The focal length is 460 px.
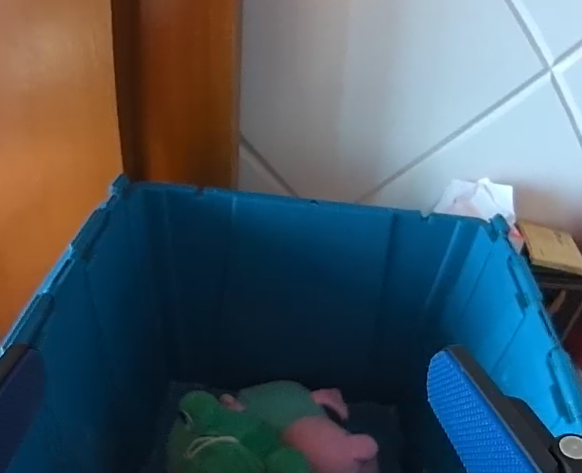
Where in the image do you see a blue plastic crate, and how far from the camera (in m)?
[294, 293], 0.508 m

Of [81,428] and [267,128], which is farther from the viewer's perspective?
[267,128]

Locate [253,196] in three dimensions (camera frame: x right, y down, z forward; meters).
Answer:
(-0.037, -0.039, 0.458)

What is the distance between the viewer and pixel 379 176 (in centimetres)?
65.5

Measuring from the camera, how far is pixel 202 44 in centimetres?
45.9

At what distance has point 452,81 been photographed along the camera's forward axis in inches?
22.42

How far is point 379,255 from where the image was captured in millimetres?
480

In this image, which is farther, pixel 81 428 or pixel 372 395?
pixel 372 395

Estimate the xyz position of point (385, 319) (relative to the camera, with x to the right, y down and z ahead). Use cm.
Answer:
(10.9, 9.6, 52.4)

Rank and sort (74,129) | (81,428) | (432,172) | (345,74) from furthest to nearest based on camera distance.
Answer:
1. (432,172)
2. (345,74)
3. (74,129)
4. (81,428)

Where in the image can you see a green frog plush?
(233,459)

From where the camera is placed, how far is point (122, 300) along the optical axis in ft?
1.365

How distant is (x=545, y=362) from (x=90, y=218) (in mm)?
390

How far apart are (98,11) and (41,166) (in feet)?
0.680

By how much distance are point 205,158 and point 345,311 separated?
242 mm

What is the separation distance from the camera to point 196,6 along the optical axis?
43.5 centimetres

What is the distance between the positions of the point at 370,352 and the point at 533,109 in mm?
403

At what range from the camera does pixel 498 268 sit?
16.23 inches

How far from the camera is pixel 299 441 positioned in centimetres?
44.8
